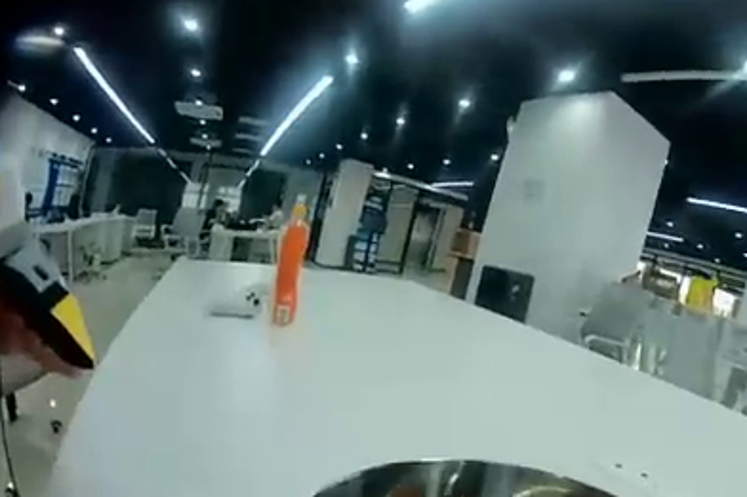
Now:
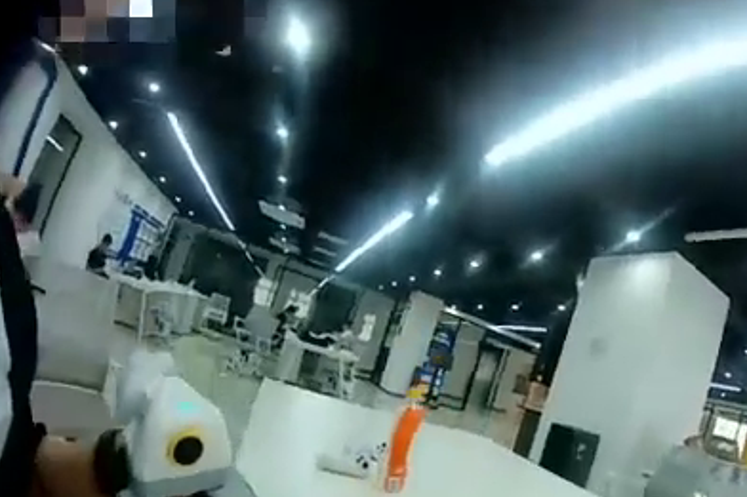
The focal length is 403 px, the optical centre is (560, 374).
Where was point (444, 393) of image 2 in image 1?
[381, 259]
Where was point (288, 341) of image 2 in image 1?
[216, 234]
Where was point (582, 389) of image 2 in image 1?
[514, 232]
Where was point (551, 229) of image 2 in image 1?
[479, 76]
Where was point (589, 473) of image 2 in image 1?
[525, 314]
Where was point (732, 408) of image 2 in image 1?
[675, 260]
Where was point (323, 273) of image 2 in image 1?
[248, 160]
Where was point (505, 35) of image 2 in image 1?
out of view
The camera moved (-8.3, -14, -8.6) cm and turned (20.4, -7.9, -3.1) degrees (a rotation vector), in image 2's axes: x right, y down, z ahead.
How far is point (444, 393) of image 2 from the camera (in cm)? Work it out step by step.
Match in image 1: (381, 259)
Lens distortion: too large to triangulate
Depth by eye ≈ 556.7 cm
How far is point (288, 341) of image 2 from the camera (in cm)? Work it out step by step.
Match in image 1: (216, 234)
Lens distortion: too large to triangulate
Depth by eye ≈ 481.5 cm
